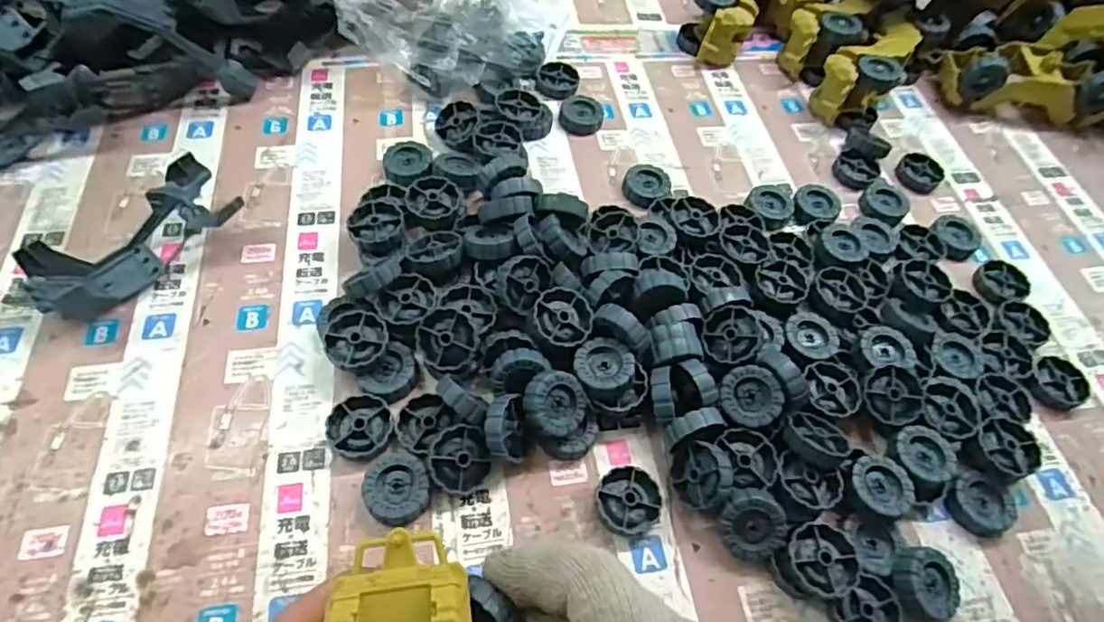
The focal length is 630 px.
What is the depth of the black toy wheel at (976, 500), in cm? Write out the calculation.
Opposite edges: (950, 487), (1014, 524)
Actual span ~ 4.6 cm
Apparent span = sqrt((1014 - 950)**2 + (524 - 487)**2) = 74 px
Depth = focal length * actual span / apparent span = 630 * 4.6 / 74 = 39.2 cm
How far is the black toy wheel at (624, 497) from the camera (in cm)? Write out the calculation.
Opposite edges: (628, 465), (628, 537)
Actual span ~ 4.3 cm
Apparent span = 537 - 465 = 72 px
Depth = focal length * actual span / apparent span = 630 * 4.3 / 72 = 37.6 cm
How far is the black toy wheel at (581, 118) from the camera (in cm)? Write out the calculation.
Opposite edges: (558, 115), (604, 115)
Actual span ~ 4.1 cm
Apparent span = 604 - 558 = 46 px
Depth = focal length * actual span / apparent span = 630 * 4.1 / 46 = 56.2 cm
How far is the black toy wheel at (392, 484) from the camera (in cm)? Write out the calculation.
Opposite edges: (397, 451), (397, 526)
Actual span ~ 4.4 cm
Apparent span = 526 - 451 = 75 px
Depth = focal length * actual span / apparent span = 630 * 4.4 / 75 = 37.0 cm
